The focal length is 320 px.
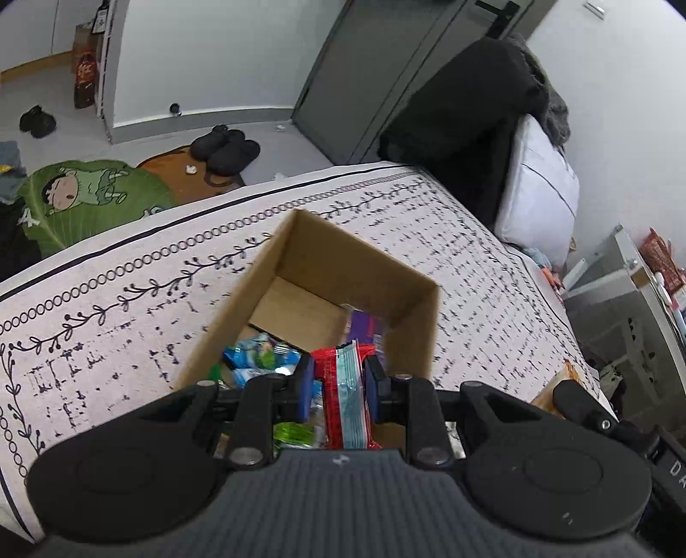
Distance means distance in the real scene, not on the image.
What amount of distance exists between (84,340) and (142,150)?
40.91 inches

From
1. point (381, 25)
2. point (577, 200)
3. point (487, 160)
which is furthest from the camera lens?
point (381, 25)

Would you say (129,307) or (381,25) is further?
(381,25)

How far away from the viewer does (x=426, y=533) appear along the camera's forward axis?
39 millimetres

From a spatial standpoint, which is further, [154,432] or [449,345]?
[449,345]

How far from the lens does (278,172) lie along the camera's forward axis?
1.186 metres

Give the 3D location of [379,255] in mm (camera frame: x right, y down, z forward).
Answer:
(36, -28, 283)

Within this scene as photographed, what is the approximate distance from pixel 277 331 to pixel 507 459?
262mm

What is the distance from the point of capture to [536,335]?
0.474m

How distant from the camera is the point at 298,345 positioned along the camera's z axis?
29.7cm

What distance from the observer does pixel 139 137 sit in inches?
37.67

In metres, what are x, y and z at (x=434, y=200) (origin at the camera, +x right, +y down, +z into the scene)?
(0.178, -0.161, 0.566)

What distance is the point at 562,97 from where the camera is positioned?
673mm

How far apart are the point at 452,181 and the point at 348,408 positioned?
1.930 ft

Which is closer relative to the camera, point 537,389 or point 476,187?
point 537,389

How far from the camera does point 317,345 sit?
1.004 ft

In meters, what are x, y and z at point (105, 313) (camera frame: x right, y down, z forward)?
(-0.216, 0.025, 0.236)

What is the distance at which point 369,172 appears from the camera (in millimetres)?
526

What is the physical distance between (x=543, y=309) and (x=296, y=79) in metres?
1.398

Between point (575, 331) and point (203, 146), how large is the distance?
57.60 inches

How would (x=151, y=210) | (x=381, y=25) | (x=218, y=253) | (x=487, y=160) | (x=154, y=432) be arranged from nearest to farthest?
(x=154, y=432)
(x=218, y=253)
(x=487, y=160)
(x=151, y=210)
(x=381, y=25)

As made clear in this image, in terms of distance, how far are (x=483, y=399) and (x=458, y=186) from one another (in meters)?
0.602

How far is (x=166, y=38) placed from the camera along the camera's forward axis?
71.9 centimetres
